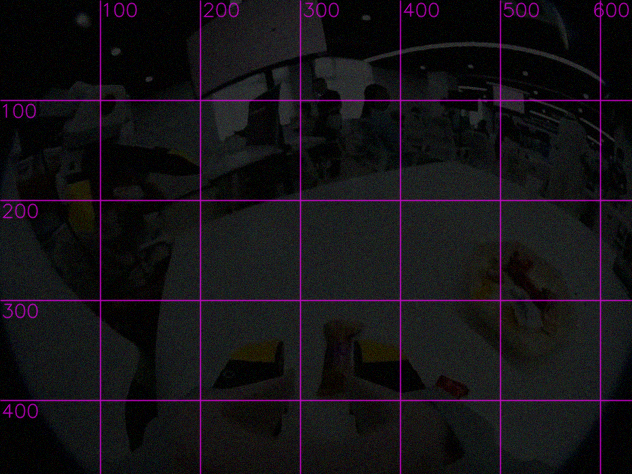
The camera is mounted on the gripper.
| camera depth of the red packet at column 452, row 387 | 123 millimetres |
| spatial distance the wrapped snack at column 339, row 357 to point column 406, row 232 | 266 millimetres |
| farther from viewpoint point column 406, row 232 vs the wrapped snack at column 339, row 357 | point column 406, row 232 |
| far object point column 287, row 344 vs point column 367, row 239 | point column 367, row 239 |
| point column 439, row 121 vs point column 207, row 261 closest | point column 207, row 261 |
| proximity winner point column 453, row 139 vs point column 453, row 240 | point column 453, row 240 |
